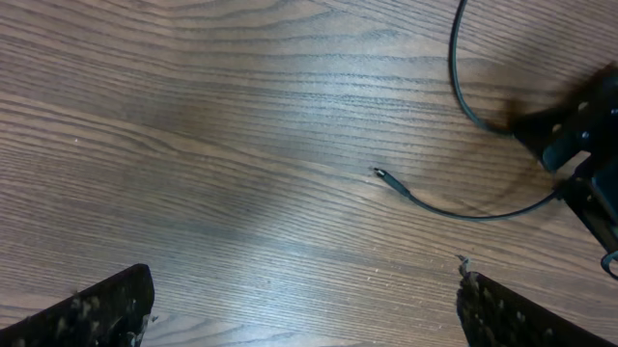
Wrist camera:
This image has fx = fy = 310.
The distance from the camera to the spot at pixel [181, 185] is 25.5 cm.
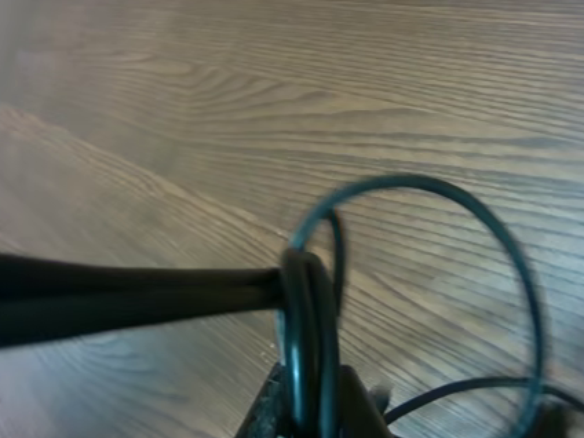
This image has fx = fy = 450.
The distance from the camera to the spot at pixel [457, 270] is 27.5 cm.
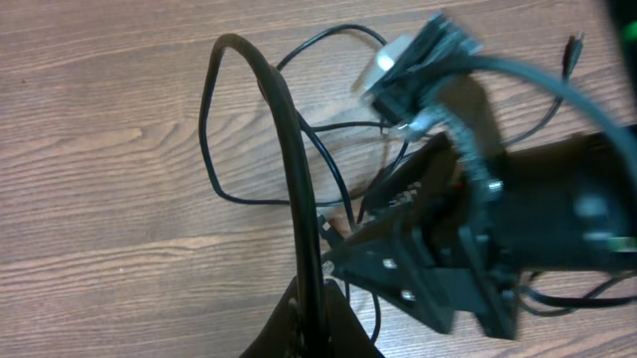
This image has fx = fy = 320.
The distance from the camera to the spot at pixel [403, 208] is 15.0 cm.
